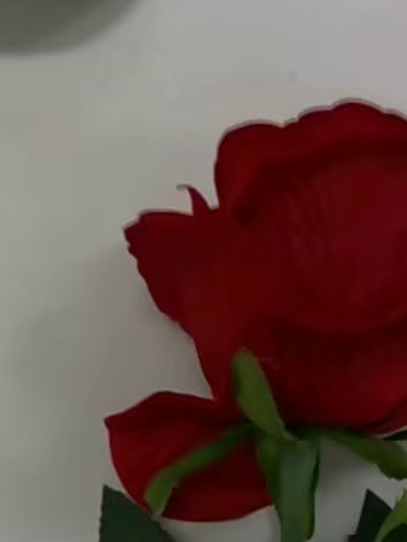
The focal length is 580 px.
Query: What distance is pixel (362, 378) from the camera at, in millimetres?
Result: 104 millimetres.
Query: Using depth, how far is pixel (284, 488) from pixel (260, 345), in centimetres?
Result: I get 4.4 centimetres.
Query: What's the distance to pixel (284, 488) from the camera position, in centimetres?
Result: Maybe 12.8 centimetres.
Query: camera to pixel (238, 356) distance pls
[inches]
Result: Estimated at 3.9 inches.
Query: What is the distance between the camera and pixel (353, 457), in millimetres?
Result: It's about 158 millimetres away.
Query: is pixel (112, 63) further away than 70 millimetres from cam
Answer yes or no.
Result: Yes
